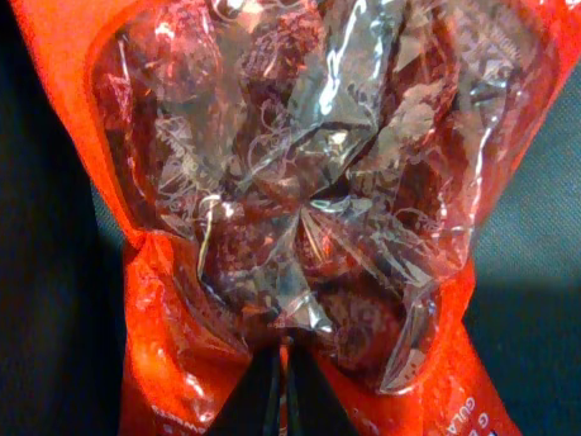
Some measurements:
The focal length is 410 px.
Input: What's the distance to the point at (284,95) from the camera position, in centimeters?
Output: Around 7.4 cm.
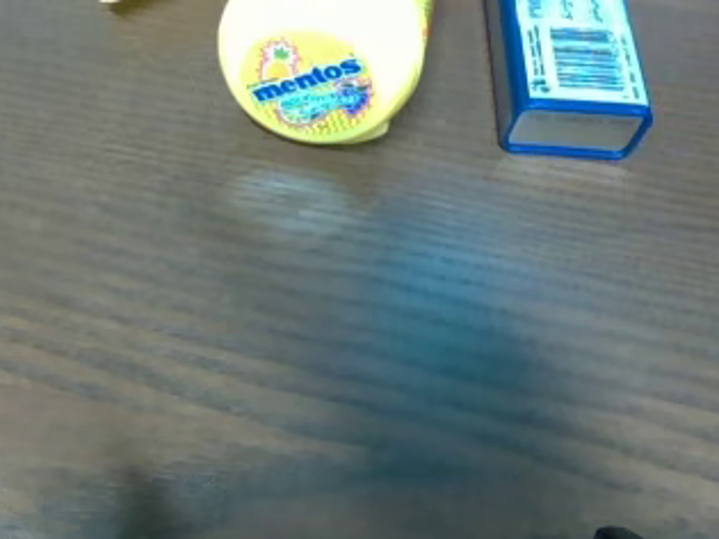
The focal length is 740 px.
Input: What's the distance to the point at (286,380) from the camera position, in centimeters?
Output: Around 19.1 cm.
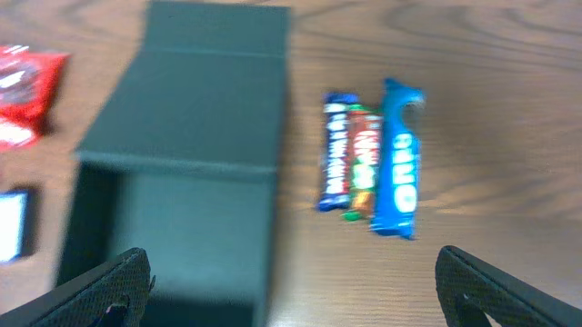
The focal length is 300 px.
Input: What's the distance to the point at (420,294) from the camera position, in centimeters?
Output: Around 34.1 cm.
